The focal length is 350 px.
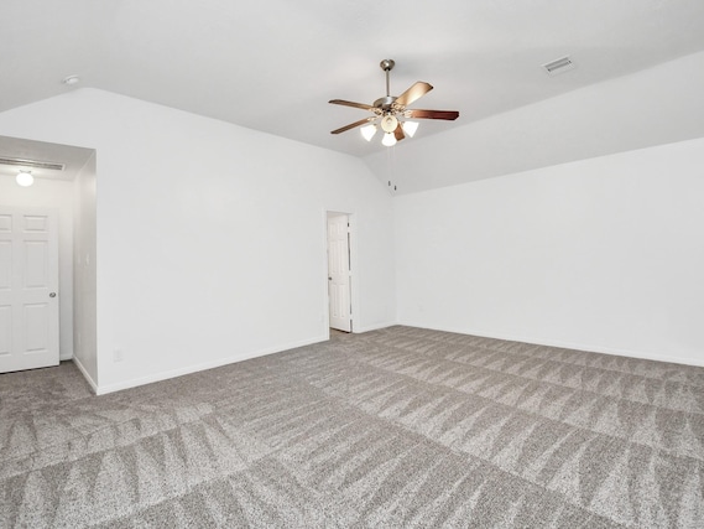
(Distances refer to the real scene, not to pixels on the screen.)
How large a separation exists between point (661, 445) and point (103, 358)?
482 centimetres

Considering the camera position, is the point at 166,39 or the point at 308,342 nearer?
the point at 166,39

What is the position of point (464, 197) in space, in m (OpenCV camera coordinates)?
(1.93, -1.15, 6.00)

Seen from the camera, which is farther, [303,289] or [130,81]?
[303,289]

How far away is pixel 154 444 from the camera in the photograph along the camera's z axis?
2.51m

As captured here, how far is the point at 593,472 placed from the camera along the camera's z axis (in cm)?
214

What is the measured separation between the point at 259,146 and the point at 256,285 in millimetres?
1910

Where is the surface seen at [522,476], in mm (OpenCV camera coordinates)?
(1027, 1275, 2108)

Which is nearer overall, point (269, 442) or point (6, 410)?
point (269, 442)

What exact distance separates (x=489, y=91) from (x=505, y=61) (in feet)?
1.95

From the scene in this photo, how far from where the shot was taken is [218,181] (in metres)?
4.38

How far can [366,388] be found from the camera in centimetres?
356

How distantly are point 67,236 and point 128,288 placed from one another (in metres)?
2.17

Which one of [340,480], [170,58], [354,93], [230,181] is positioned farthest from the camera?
[230,181]

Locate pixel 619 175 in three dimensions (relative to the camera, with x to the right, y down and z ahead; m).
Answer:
(3.44, -1.15, 4.52)

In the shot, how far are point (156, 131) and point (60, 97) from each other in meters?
0.84

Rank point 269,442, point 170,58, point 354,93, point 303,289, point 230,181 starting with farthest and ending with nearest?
point 303,289
point 230,181
point 354,93
point 170,58
point 269,442

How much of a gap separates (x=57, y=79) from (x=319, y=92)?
7.61 ft

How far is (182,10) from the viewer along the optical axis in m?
2.38

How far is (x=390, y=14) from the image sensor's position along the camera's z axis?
8.29 ft

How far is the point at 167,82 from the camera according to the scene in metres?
3.38

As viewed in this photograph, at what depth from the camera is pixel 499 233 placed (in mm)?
5634

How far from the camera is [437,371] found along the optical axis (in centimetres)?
409
